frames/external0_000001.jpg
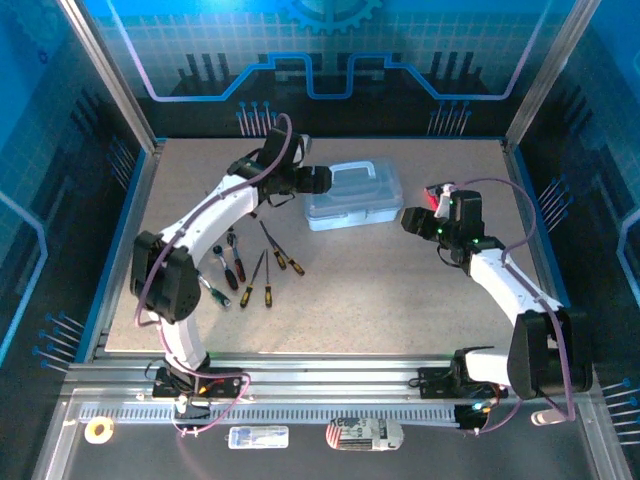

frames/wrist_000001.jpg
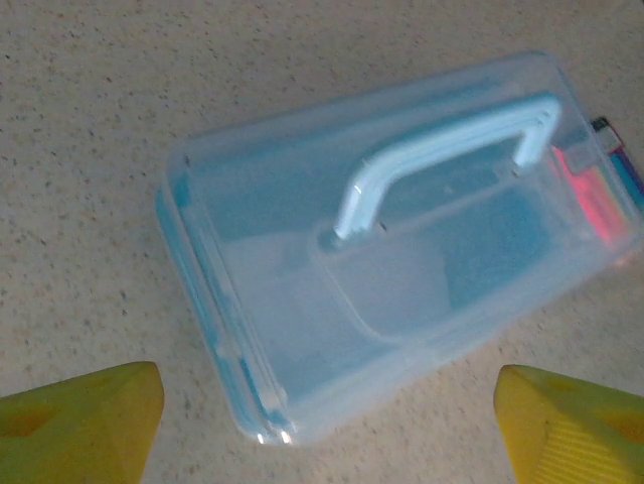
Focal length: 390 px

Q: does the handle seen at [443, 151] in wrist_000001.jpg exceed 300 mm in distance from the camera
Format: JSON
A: {"estimate": false}
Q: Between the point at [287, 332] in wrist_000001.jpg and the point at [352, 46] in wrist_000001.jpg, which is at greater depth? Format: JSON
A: {"estimate": "point at [352, 46] in wrist_000001.jpg"}
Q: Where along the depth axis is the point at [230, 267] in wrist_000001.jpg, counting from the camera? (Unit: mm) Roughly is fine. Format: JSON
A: {"estimate_mm": 281}
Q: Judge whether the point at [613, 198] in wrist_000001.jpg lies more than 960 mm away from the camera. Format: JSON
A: {"estimate": false}
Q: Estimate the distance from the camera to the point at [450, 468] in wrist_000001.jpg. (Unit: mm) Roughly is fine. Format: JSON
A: {"estimate_mm": 293}
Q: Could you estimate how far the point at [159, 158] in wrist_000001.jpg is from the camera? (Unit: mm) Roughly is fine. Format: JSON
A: {"estimate_mm": 287}
